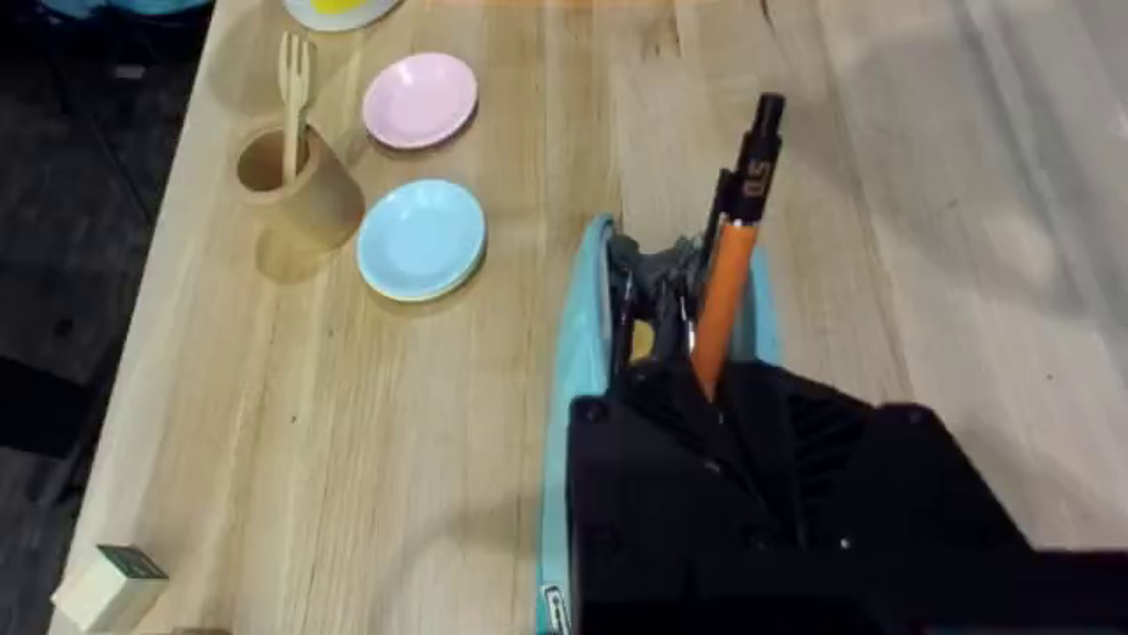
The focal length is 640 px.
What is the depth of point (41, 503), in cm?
127.0
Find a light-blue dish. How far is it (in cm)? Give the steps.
Position in the image: (420, 244)
Endpoints: (358, 240), (483, 240)
Apparent size = 483 − 358 = 125 px
Real size ≈ 7.7 cm
Distance from the camera = focal length × real size / apparent size = 640 × 7.7 / 125 = 39.4 cm
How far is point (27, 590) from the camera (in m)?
1.259
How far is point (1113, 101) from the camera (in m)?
0.363
